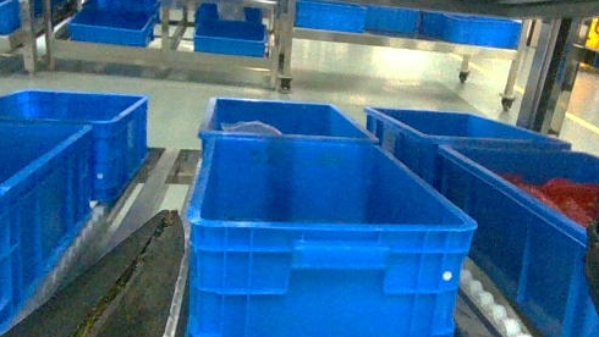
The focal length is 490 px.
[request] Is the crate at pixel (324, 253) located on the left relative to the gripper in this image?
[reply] Yes
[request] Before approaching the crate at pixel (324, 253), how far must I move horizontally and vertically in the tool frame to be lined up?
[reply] Left: 1.1 centimetres, down: 28.7 centimetres
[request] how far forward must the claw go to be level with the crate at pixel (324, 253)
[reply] 30.3 centimetres
